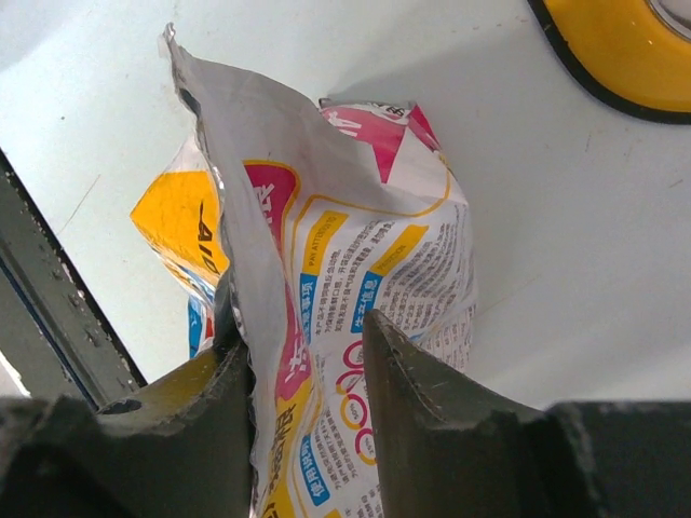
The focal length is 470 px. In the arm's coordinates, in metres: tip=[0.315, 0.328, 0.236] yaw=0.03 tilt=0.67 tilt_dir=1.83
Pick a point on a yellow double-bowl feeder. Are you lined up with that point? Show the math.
Yellow double-bowl feeder: at (675, 69)
Spot straight below the gripper: (332, 280)
Offset right in the picture: about 0.190 m
Offset up in the picture: about 0.096 m
Picture right, in the arm's axes = (cos(yaw), sin(yaw)) = (cos(0.03), sin(0.03)) = (1.000, 0.030)
Picture up, in the arm's axes = (-sin(yaw), cos(yaw)) = (-0.030, 1.000)
Move = offset right * picture right + offset up * picture up = 0.190 * (1.000, 0.030) + 0.096 * (-0.030, 1.000) = (0.187, 0.102) m
New position = tip + move = (0.315, 0.328) + (0.187, 0.102) = (0.502, 0.430) m
Distance to move = sqrt(0.187^2 + 0.102^2) = 0.213 m
Lined up (within 0.02 m)? 0.213 >= 0.02, so no
